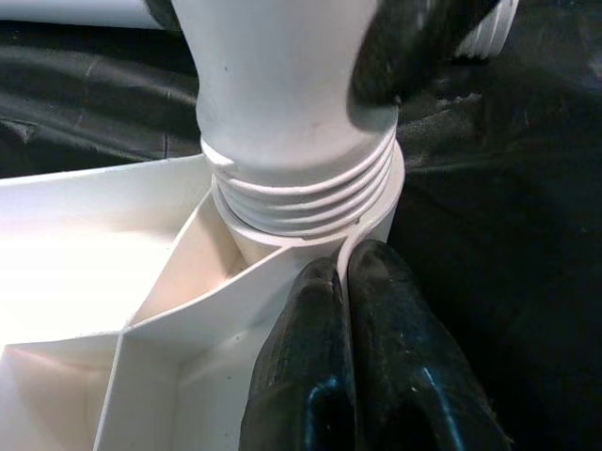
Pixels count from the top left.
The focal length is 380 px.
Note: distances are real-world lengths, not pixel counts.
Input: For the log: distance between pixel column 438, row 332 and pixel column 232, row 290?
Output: About 0.059 m.
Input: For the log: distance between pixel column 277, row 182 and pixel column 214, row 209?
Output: About 0.059 m.
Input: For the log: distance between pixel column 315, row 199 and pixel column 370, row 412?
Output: About 0.043 m.
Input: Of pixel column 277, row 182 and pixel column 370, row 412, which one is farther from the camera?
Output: Pixel column 277, row 182.
